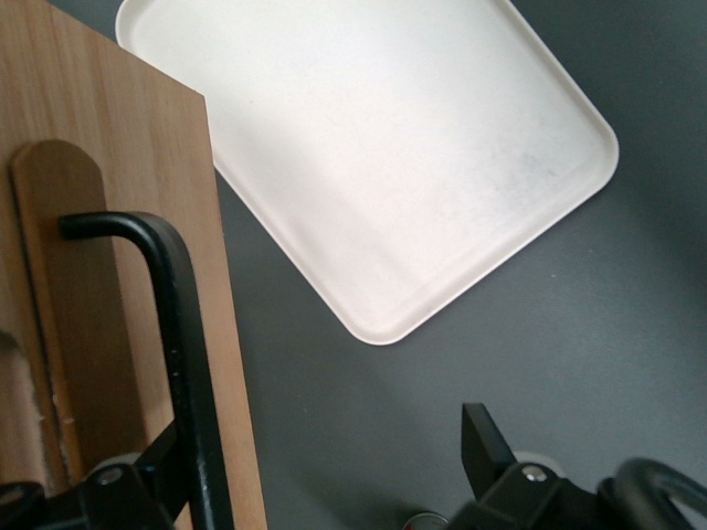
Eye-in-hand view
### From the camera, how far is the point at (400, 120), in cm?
36.3 centimeters

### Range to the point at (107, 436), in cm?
13.0 centimeters

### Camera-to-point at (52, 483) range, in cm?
11.3 centimeters

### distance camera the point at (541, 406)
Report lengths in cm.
38.2 centimeters

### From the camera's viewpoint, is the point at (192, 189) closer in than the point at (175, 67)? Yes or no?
Yes

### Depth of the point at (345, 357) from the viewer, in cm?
40.1 centimeters

